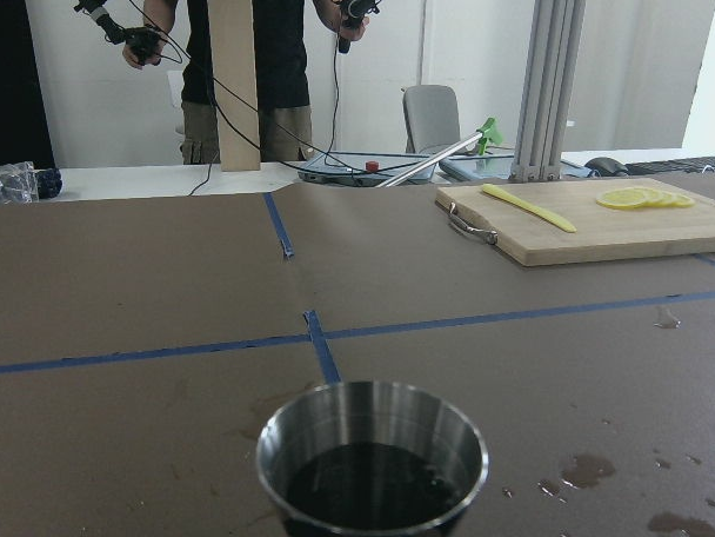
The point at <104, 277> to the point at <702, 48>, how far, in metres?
2.571 m
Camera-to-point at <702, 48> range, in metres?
2.247 m
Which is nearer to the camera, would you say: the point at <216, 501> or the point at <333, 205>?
The point at <216, 501>
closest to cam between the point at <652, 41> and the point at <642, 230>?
The point at <642, 230>
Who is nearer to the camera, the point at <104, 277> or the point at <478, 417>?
The point at <478, 417>
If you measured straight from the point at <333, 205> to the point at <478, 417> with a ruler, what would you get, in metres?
0.432 m
